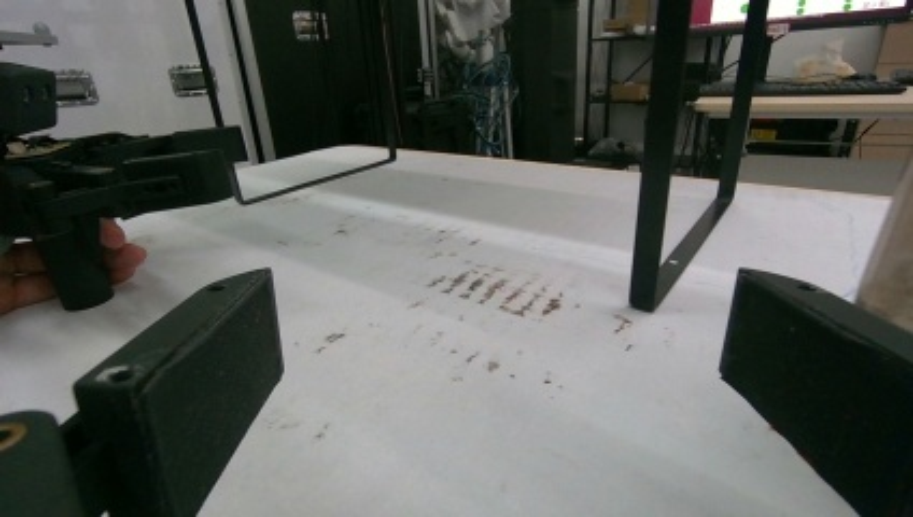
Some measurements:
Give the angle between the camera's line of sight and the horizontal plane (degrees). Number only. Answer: 24
